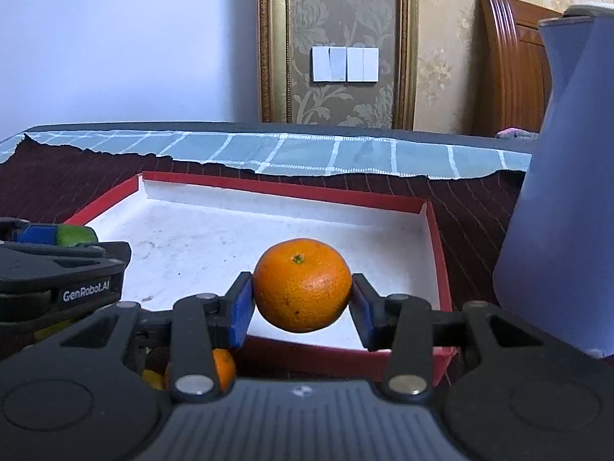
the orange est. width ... 3.5 cm.
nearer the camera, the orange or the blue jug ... The orange.
